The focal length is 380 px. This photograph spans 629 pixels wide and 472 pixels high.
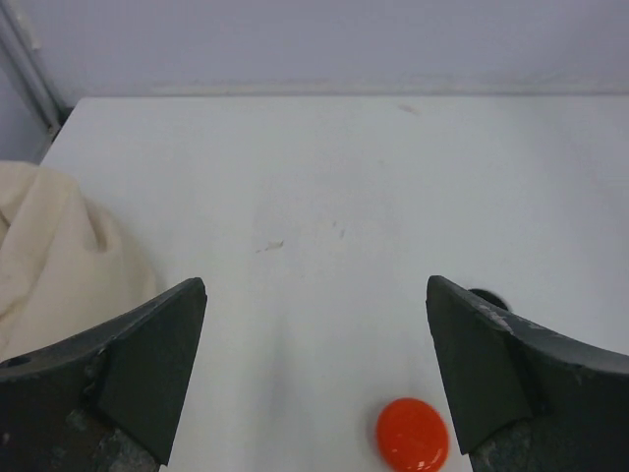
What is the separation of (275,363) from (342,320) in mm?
64

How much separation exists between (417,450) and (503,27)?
0.503 metres

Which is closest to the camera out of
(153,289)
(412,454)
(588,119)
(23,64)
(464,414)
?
(464,414)

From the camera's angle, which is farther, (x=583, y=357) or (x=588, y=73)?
(x=588, y=73)

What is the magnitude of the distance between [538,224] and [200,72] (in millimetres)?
453

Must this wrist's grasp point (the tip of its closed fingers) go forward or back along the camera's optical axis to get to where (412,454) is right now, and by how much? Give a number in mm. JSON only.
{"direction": "forward", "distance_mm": 89}

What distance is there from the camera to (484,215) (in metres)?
0.401

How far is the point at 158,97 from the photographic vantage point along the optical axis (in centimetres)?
52.0

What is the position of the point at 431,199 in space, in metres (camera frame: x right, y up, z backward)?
(0.120, 0.039, -0.415)

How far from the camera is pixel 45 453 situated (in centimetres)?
6.2

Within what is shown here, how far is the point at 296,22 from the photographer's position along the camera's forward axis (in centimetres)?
46.8

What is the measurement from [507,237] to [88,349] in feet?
1.265

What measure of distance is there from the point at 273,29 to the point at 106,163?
0.257m

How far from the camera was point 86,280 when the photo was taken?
0.241m

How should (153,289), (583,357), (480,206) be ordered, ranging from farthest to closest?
(480,206)
(153,289)
(583,357)

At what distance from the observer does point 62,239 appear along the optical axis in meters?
0.252

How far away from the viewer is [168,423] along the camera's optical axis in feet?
0.367

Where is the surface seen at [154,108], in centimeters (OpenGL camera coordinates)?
(-21.9, 16.7, -50.4)

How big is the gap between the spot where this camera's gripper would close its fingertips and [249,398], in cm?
16.7

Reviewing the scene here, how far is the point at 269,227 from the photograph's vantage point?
37.9 centimetres

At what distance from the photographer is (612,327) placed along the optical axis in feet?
1.057

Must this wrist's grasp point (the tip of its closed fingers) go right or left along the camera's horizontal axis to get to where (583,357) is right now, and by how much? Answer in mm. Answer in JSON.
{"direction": "right", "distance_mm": 55}

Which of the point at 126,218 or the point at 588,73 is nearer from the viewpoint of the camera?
the point at 126,218

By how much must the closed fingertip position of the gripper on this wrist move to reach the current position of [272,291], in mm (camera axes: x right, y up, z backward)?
(-39, -30, -184)

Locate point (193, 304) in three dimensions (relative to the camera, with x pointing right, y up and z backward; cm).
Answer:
(-4.5, -2.4, -13.4)

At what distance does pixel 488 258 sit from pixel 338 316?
160mm

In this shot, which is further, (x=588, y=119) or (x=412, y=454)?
(x=588, y=119)
